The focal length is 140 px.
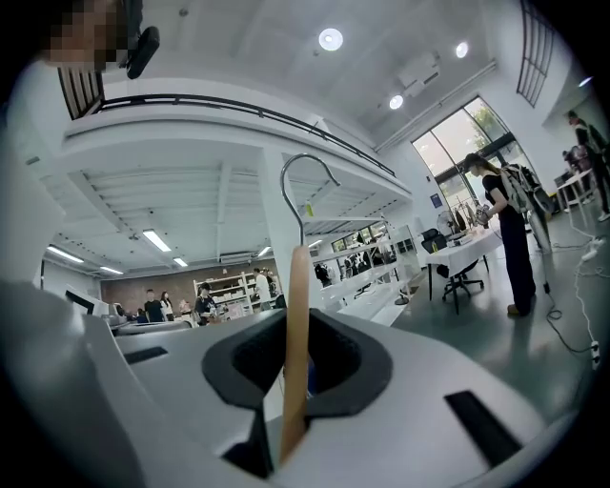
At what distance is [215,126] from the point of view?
3.674 feet

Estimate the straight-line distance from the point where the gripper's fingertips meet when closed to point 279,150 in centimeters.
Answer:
172.3

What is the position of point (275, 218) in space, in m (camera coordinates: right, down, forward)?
(-0.232, -0.179, 1.193)

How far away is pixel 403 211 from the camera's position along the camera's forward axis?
4643 mm

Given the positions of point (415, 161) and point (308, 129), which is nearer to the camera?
point (308, 129)

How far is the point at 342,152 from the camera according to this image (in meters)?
2.08

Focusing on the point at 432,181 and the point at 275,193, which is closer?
the point at 275,193

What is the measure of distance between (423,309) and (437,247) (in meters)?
0.92

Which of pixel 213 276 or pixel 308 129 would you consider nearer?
pixel 308 129

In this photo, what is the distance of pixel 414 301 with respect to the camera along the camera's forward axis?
1.99 metres

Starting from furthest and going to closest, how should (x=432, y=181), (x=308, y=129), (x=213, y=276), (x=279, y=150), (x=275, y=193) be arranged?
(x=213, y=276), (x=432, y=181), (x=308, y=129), (x=279, y=150), (x=275, y=193)

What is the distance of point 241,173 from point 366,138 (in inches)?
194.24

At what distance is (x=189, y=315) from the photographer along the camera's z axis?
4.06 metres

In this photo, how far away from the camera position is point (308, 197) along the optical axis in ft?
10.35

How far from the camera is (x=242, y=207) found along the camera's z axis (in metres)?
2.73

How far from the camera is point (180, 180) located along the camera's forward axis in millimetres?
1568

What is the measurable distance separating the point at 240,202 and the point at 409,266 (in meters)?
5.32

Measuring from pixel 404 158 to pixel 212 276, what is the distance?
8.62 meters

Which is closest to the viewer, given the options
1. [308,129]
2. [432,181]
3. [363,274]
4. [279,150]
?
[279,150]

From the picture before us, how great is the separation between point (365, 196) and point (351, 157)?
196.1 centimetres

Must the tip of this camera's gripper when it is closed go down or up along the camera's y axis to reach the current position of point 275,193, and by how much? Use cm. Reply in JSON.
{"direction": "up", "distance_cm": 46.4}

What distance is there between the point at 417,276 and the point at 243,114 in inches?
202.13

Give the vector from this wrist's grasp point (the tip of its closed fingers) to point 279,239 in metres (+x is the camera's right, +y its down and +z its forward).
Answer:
(-0.188, -0.055, 1.063)

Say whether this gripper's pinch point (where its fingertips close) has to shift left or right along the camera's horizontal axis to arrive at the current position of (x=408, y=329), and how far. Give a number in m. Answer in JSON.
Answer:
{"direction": "right", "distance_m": 1.261}

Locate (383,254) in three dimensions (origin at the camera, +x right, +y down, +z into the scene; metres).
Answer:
(1.833, 0.321, 3.040)

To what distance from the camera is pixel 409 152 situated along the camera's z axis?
418.6 centimetres

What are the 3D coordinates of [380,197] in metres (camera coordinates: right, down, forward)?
(2.451, -1.342, 4.159)
